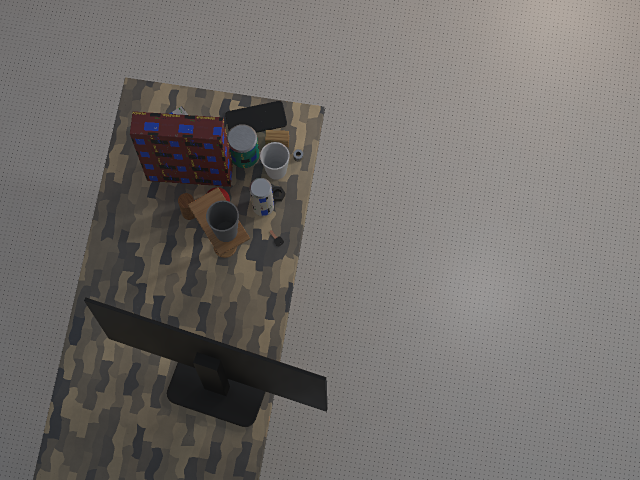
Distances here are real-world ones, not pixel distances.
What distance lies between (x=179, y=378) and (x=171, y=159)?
516mm

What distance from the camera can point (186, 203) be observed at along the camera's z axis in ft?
10.67

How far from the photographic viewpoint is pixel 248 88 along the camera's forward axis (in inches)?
162.03

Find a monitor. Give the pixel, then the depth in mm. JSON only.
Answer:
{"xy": [217, 365], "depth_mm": 2931}

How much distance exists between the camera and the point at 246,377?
3.03 m

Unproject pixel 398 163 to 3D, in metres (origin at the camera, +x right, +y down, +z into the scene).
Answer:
(0.233, -0.227, 4.034)

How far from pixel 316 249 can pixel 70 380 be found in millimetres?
989

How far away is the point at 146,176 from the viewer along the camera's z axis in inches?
131.28

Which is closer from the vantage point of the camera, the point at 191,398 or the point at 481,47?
the point at 191,398

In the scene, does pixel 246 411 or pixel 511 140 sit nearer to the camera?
pixel 246 411

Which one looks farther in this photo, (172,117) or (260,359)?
(172,117)

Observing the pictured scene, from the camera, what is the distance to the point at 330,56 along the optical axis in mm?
4146

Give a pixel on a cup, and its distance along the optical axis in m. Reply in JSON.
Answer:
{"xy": [275, 159], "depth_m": 3.365}

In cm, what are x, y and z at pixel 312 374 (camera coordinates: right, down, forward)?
(-1.5, 27.5, 278.5)

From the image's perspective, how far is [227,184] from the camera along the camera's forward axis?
334.4 cm

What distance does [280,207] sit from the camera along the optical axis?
3.34 meters

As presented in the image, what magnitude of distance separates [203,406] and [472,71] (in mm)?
1499

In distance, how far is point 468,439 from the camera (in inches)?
148.57

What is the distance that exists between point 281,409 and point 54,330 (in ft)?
2.26
